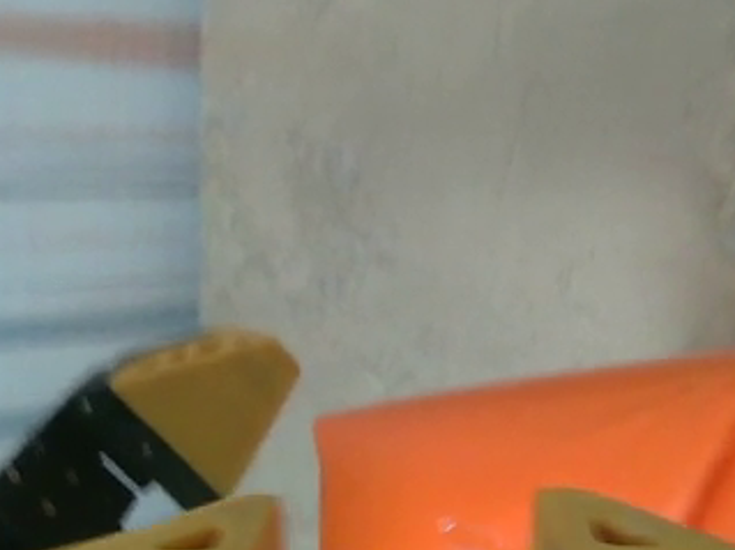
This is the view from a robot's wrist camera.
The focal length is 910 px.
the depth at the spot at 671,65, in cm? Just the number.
31.8

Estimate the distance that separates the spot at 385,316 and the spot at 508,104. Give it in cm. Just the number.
14.9

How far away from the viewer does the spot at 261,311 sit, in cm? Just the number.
63.3

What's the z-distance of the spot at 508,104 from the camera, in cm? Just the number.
39.6

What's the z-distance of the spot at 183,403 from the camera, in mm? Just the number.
307

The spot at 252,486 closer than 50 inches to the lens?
yes

